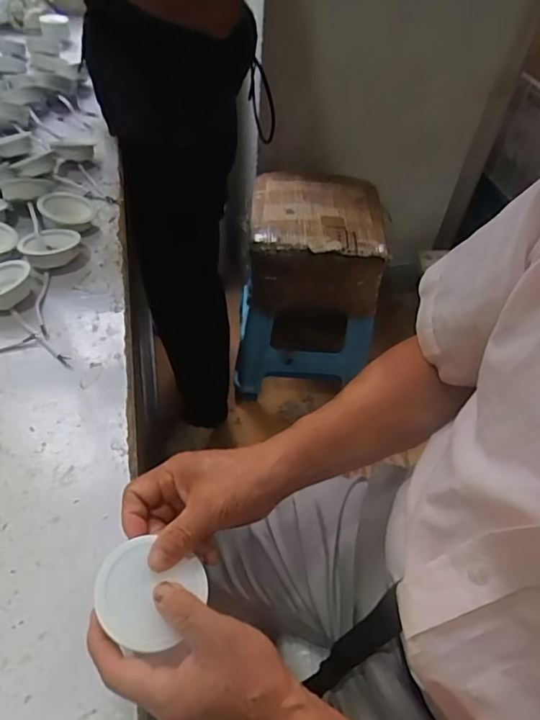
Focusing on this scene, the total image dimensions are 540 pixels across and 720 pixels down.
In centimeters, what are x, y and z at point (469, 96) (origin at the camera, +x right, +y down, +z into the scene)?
(50.3, -66.5, 128.1)

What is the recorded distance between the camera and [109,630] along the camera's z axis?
1.033 feet

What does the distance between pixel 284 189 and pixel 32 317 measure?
2.568ft

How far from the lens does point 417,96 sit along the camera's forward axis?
125.2cm

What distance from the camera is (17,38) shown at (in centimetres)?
105.9

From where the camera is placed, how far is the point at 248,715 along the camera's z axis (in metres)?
0.292

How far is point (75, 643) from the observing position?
1.216 feet

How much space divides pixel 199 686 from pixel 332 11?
120.3 cm

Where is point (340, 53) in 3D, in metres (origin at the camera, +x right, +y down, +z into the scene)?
(0.155, -0.678, 1.126)

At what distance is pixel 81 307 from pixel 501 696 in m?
0.522

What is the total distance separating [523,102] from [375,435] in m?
1.394

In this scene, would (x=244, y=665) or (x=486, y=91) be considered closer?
(x=244, y=665)

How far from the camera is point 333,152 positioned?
4.196ft

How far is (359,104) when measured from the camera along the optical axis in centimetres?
121.9

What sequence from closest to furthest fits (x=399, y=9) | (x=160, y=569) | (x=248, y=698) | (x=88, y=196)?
(x=248, y=698), (x=160, y=569), (x=88, y=196), (x=399, y=9)

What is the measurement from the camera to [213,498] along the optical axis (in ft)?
1.156

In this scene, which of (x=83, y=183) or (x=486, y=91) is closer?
(x=83, y=183)

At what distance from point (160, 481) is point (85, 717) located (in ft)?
0.528

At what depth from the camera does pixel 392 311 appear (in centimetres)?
186.3

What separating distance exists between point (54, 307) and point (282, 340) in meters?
0.768

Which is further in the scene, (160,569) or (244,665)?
(160,569)

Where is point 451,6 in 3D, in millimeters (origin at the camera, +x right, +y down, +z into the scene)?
(407, -795, 1143)

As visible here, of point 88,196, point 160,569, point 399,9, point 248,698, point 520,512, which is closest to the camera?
point 520,512
